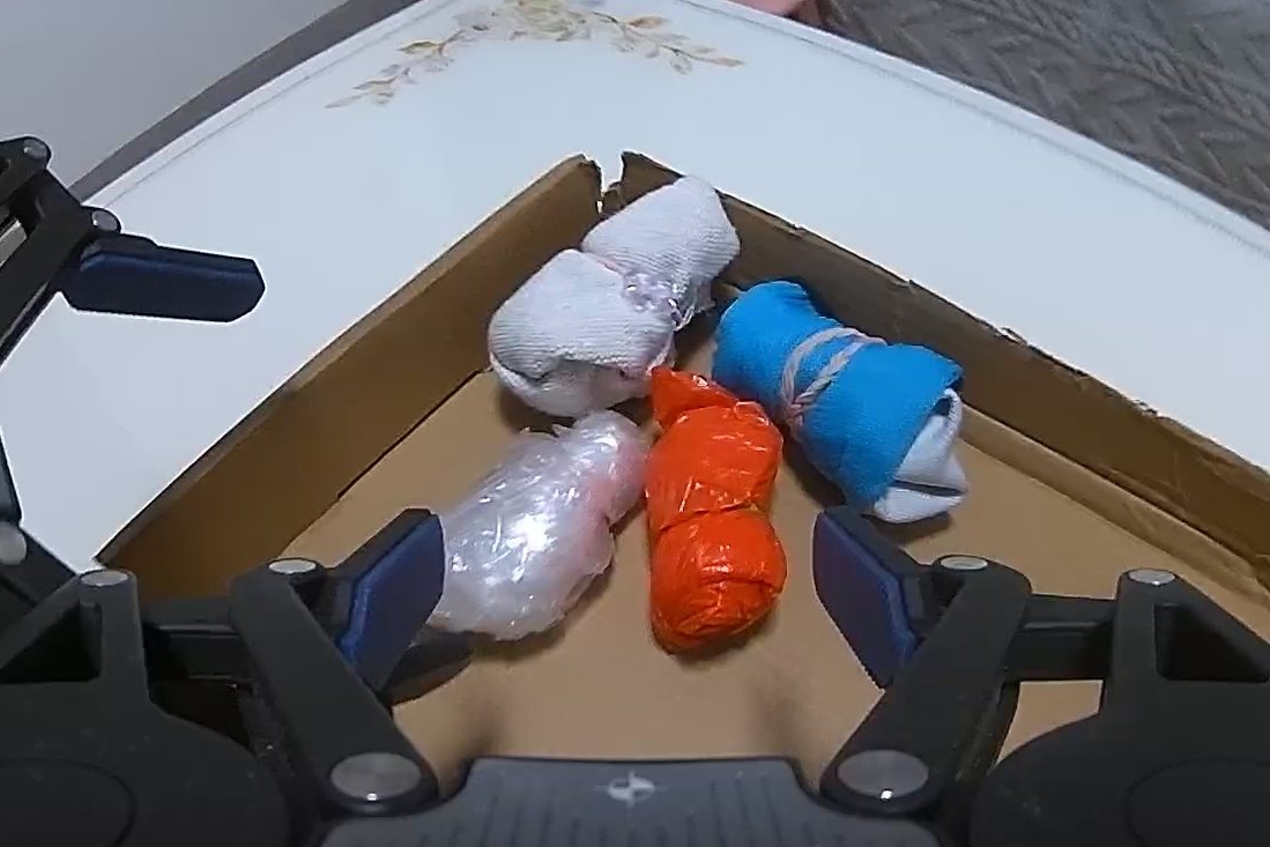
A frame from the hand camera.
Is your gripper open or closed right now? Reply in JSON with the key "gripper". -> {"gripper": "open"}
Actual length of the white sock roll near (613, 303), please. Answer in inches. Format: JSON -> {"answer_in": 3.6}
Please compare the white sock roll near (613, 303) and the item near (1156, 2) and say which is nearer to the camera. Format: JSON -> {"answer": "white sock roll"}
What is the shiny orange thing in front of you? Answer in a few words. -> A bundle wrapped in orange plastic.
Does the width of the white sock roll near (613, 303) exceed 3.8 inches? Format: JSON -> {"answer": false}
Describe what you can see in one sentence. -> My gripper is over a shallow cardboard box on a white table, holding four wrapped bundles: a white cloth one, a blue and white cloth one, one in clear plastic and one in orange plastic.
